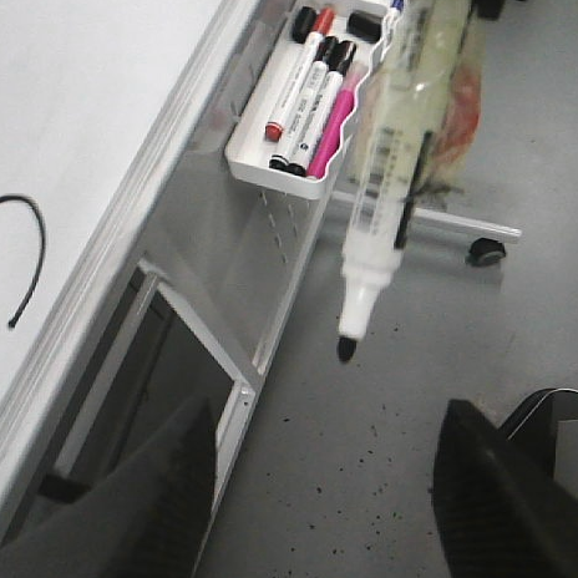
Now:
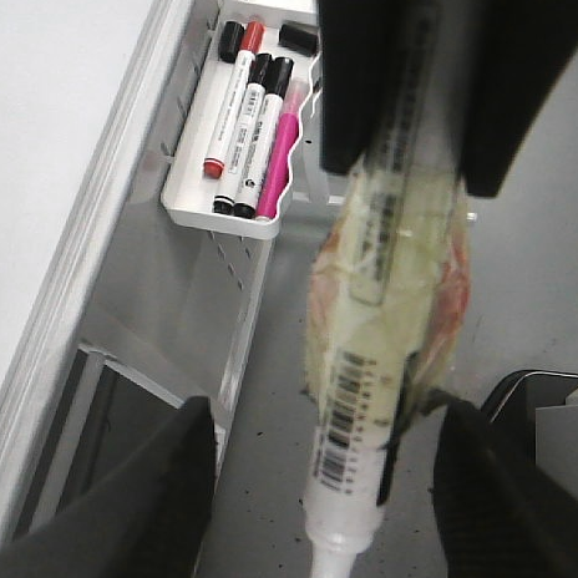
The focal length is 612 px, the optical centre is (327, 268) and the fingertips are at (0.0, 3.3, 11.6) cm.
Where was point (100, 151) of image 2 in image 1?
[183, 79]
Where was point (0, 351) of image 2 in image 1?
[87, 218]
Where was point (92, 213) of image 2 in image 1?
[171, 127]
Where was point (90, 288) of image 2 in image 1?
[160, 189]
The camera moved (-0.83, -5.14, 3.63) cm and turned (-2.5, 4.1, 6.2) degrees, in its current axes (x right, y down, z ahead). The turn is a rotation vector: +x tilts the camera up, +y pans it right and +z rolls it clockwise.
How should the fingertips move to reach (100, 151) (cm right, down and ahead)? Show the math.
In image 1: (183, 79)
Lens distortion: small
With the camera's turn undone = (183, 79) rotated by (2.5, -4.1, -6.2) degrees = (112, 65)
Shift in y = 65 - 151 = -86 px
Pixels from centre = 65 - 268 = -203 px
Depth = (focal length × move down - pixels from centre × move ahead) / shift = (612 × (-5.14) - (-203) × 3.63) / (-86) = (-3145.68 - (-736.89)) / (-86) = -2408.79 / (-86) = 28.0 cm
Right of the camera = (x - centre x) × depth / focal length = (100 - 327) × 28.0 / 612 = -10.4 cm
Down from the camera = (y - centre y) × depth / focal length = (151 - 268) × 28.0 / 612 = -5.4 cm
Offset = (right, down, depth) - fingertips = (-10.4, -5.4, 28.0) - (0.0, 3.3, 11.6) = (-10.4, -8.7, 16.4) cm
Would the fingertips close on that exact spot? no
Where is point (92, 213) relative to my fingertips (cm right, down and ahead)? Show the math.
In image 1: (171, 127)
Lens distortion: small
With the camera's turn undone = (171, 127) rotated by (2.5, -4.1, -6.2) degrees = (105, 116)
Shift in y = 116 - 213 = -97 px
Pixels from centre = 116 - 268 = -152 px
Depth = (focal length × move down - pixels from centre × move ahead) / shift = (612 × (-5.14) - (-152) × 3.63) / (-97) = (-3145.68 - (-551.76)) / (-97) = -2593.92 / (-97) = 26.7 cm
Right of the camera = (x - centre x) × depth / focal length = (92 - 327) × 26.7 / 612 = -10.3 cm
Down from the camera = (y - centre y) × depth / focal length = (213 - 268) × 26.7 / 612 = -2.4 cm
Offset = (right, down, depth) - fingertips = (-10.3, -2.4, 26.7) - (0.0, 3.3, 11.6) = (-10.3, -5.7, 15.1) cm
Would the fingertips close on that exact spot? no
